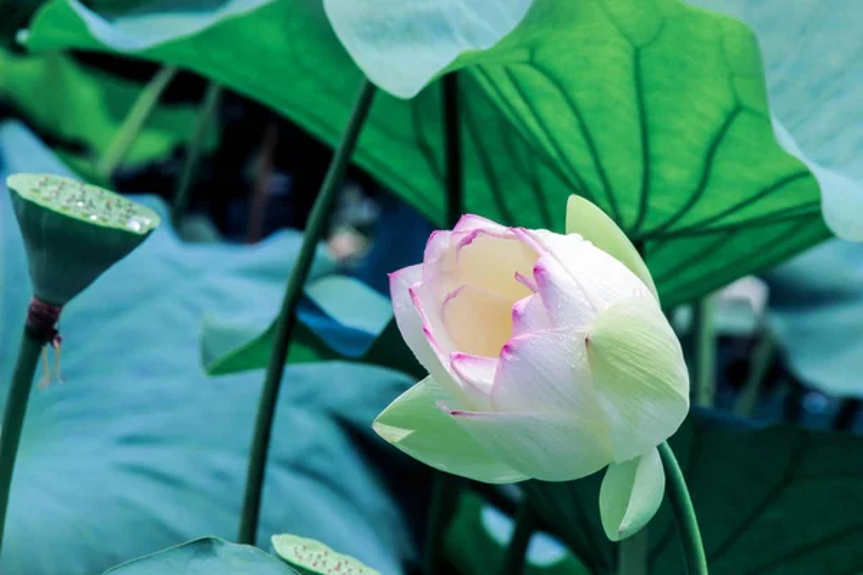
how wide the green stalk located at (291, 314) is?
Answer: 0.4 in
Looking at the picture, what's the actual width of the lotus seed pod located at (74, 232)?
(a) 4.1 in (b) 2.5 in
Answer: b
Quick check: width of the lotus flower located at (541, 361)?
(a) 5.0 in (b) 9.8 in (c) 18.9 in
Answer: a
